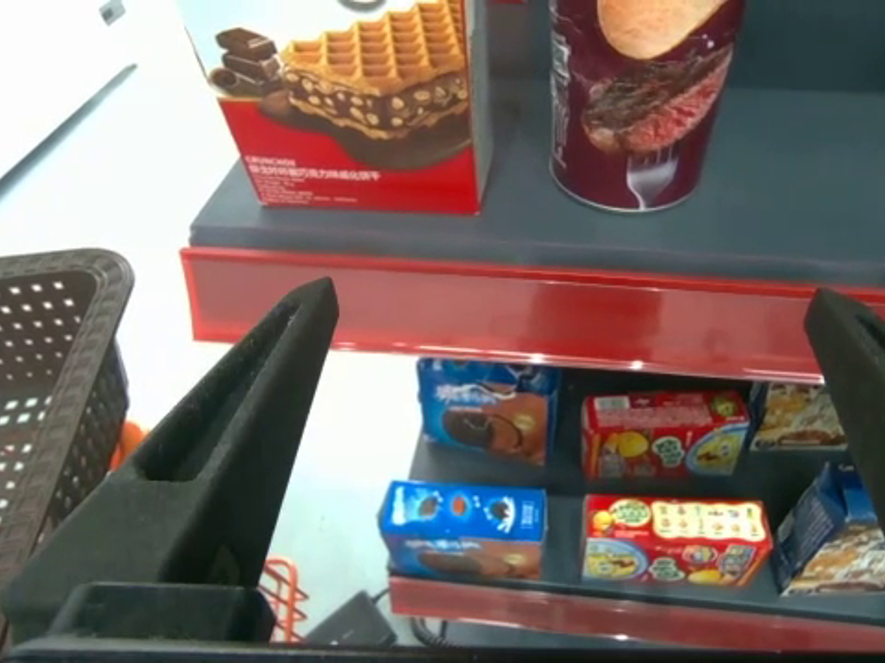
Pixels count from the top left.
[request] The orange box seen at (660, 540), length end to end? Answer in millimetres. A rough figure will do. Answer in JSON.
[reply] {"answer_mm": 144}
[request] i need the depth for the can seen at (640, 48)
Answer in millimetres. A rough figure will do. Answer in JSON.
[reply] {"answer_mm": 196}
